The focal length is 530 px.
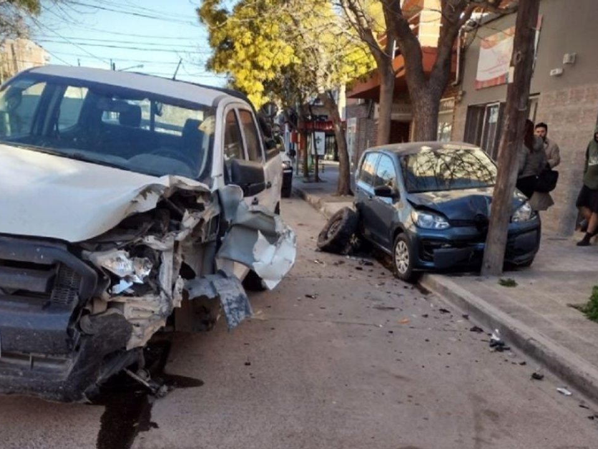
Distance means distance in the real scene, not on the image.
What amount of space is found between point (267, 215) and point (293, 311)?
2.06 meters

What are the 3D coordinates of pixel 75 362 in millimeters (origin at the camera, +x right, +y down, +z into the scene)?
(-1127, 693, 2659)

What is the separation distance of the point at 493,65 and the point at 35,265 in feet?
40.3

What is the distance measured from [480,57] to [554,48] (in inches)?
122

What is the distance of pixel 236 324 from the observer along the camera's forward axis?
3.46 metres

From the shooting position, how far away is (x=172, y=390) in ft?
12.3

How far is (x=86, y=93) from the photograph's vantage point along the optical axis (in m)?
4.40

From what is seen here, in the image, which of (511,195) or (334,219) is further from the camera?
(334,219)

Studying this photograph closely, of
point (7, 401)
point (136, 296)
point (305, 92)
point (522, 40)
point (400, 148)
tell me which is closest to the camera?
point (136, 296)

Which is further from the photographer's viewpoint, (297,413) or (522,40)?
(522,40)

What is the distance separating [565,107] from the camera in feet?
32.9

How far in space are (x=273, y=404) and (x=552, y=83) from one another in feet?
31.2

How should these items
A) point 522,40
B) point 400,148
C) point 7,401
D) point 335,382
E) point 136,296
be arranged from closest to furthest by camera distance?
point 136,296, point 7,401, point 335,382, point 522,40, point 400,148

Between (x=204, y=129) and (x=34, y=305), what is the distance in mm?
2216

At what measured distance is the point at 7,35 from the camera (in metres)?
13.3

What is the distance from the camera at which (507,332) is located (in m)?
5.10

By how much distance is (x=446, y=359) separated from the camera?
4.63m

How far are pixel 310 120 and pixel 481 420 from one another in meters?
20.6

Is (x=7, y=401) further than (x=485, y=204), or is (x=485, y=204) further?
(x=485, y=204)

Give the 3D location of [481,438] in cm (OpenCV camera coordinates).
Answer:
(116, 136, 338)

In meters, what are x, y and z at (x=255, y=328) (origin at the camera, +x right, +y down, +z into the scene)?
(-0.42, 1.01, 5.09)

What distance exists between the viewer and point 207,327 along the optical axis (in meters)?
3.92

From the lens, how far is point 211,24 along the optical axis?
58.1 ft
